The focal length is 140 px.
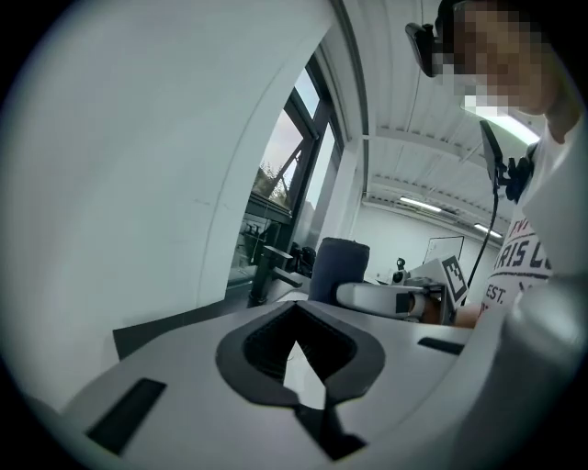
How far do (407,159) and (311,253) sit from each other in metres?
2.625

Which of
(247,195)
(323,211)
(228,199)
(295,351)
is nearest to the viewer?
(295,351)

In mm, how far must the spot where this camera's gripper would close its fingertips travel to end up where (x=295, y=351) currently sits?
276

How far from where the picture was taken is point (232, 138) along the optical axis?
29.0 centimetres

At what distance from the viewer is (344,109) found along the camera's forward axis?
132.7 centimetres

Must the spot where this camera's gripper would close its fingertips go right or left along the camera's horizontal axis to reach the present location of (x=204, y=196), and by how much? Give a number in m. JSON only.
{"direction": "left", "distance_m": 0.213}

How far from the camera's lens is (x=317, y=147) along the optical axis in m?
1.165

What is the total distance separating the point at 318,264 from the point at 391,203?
451.5 centimetres

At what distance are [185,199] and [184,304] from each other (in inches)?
10.42

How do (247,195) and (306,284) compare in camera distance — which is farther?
(306,284)

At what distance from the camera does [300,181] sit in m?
1.185

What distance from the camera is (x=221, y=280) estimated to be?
1.262 ft

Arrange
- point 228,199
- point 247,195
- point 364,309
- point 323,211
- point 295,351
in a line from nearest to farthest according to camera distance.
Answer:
point 364,309, point 295,351, point 228,199, point 247,195, point 323,211

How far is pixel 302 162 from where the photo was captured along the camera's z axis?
117.7 cm

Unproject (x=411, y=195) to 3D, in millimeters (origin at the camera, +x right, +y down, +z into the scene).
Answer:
(3108, -1023, 2980)

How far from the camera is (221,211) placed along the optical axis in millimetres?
330

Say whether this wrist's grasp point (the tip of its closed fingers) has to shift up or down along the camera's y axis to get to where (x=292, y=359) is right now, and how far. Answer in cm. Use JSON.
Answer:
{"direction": "down", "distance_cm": 22.1}

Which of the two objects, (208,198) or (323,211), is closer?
(208,198)

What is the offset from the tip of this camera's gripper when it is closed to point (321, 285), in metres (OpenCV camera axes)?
(0.019, -0.002, 0.022)

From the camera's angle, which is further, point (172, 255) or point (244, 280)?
point (244, 280)

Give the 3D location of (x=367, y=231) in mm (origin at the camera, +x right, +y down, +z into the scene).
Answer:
(2194, -77, 3845)

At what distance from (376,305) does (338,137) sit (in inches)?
93.27

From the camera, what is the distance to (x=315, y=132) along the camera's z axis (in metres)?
1.082

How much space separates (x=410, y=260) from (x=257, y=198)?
4.350 metres

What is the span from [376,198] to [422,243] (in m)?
1.869

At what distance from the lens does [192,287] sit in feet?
0.986

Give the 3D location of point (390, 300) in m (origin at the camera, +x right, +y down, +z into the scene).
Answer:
(0.091, 0.062, 0.108)
